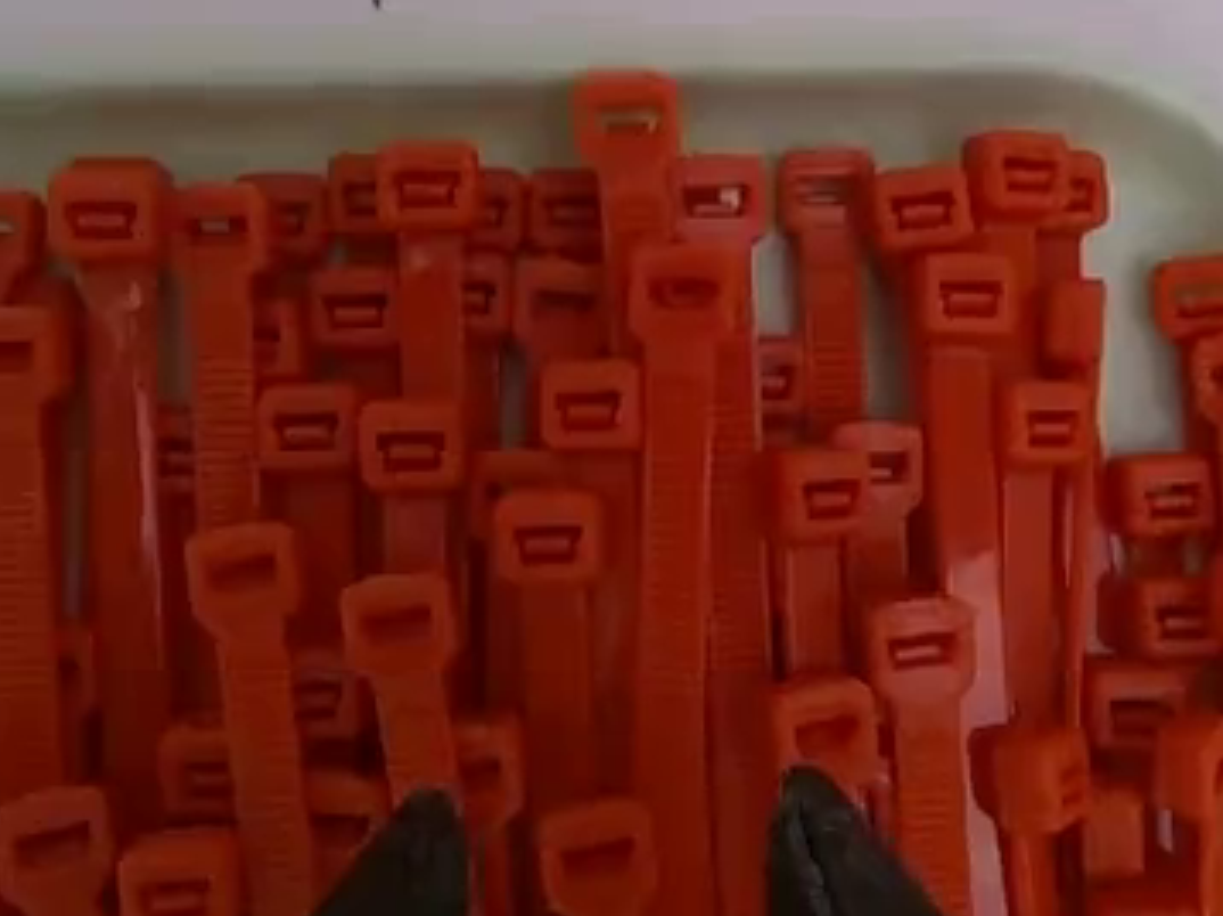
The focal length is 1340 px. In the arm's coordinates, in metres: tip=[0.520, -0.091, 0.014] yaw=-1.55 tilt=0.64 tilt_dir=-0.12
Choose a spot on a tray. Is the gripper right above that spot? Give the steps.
Tray: pixel (1204, 148)
Going straight down, the gripper lands at: (601, 810)
Offset right in the image ≈ 0.062 m
Offset up in the image ≈ 0.063 m
Image right, in the arm's axes = (cos(yaw), sin(yaw)) = (cos(-1.55), sin(-1.55)) = (0.021, -1.000)
Image up, in the arm's axes = (-sin(yaw), cos(yaw)) = (1.000, 0.021)
Move = offset right * image right + offset up * image up = 0.062 * (0.021, -1.000) + 0.063 * (1.000, 0.021) = (0.064, -0.061) m
Goal = tip + move = (0.520, -0.091) + (0.064, -0.061) = (0.584, -0.152) m
Length of the move = sqrt(0.064^2 + (-0.061)^2) = 0.088 m
Lined up (within 0.02 m)? 0.088 >= 0.02, so no
